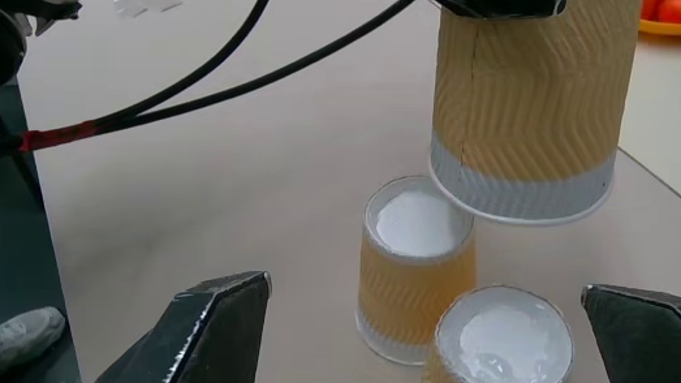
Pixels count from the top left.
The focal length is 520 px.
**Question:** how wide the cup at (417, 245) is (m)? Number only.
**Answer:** 0.055

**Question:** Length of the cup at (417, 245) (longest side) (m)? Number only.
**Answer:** 0.099

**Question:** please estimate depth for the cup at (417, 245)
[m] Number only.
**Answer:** 0.231

